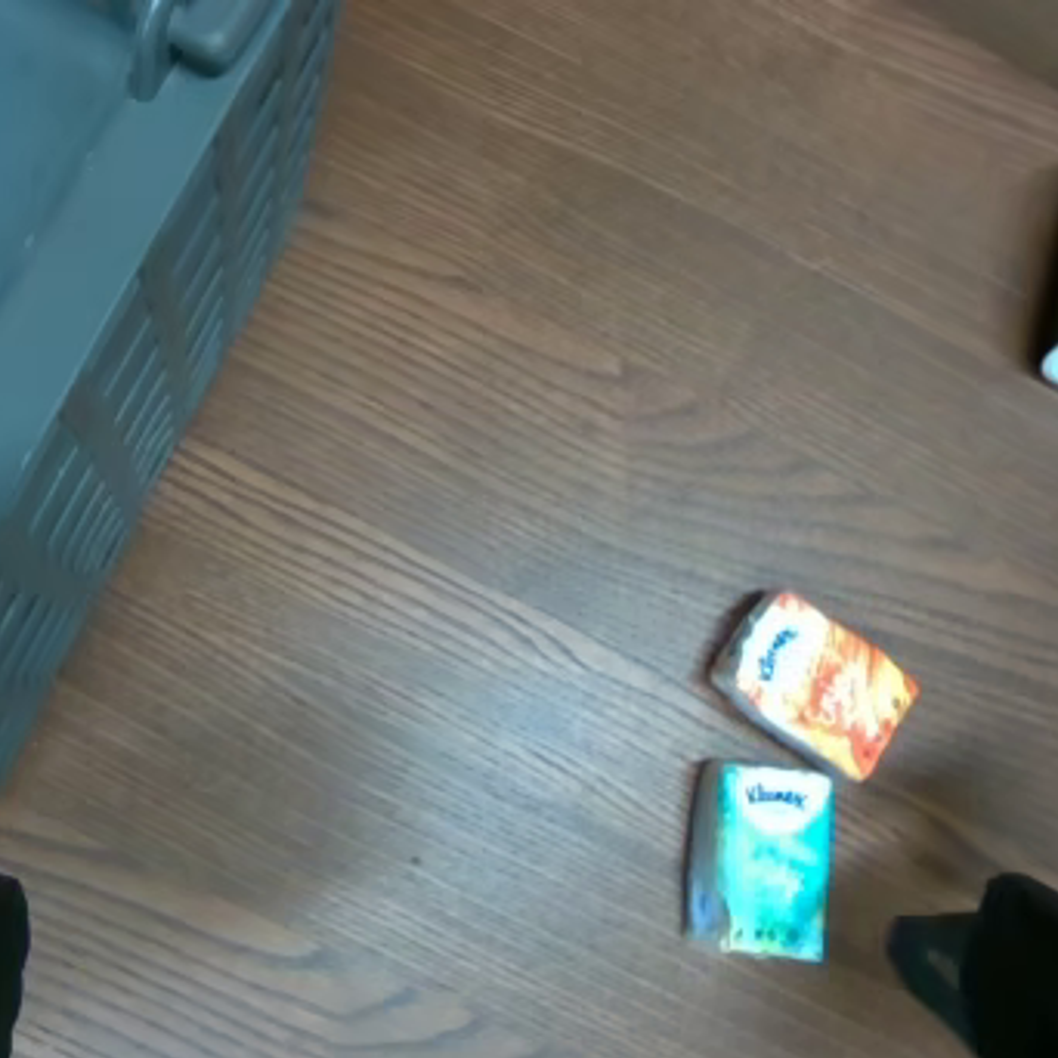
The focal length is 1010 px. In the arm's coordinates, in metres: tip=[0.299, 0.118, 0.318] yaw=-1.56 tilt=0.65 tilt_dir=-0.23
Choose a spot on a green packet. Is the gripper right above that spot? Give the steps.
Green packet: pixel (762, 821)
Going straight down, the gripper lands at: (339, 780)
Offset right in the picture: about 0.169 m
Offset up in the picture: about -0.015 m
Picture right, in the arm's axes = (cos(yaw), sin(yaw)) = (cos(-1.56), sin(-1.56)) = (0.011, -1.000)
Picture up, in the arm's axes = (-sin(yaw), cos(yaw)) = (1.000, 0.011)
Move = offset right * picture right + offset up * picture up = 0.169 * (0.011, -1.000) + (-0.015) * (1.000, 0.011) = (-0.013, -0.169) m
Target = tip + move = (0.299, 0.118) + (-0.013, -0.169) = (0.286, -0.051) m
Distance to move = sqrt((-0.013)^2 + (-0.169)^2) = 0.169 m
Lined up (within 0.02 m)? 0.169 >= 0.02, so no
